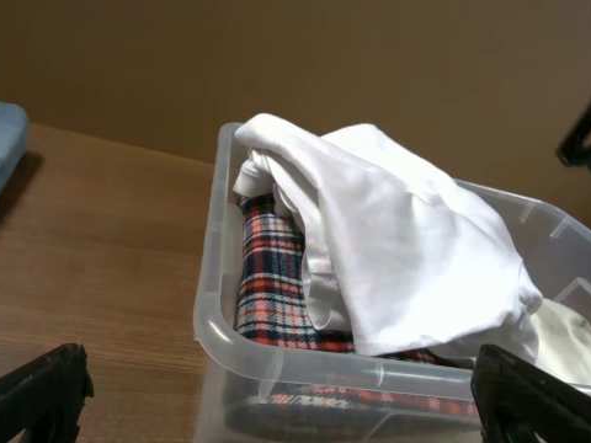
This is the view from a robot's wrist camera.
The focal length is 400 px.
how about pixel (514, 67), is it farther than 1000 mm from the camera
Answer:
no
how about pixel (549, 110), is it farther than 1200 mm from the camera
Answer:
no
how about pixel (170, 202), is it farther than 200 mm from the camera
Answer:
yes
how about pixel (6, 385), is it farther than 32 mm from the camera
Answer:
yes
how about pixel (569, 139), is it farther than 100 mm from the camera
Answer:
yes
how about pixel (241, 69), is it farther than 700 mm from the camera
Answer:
no
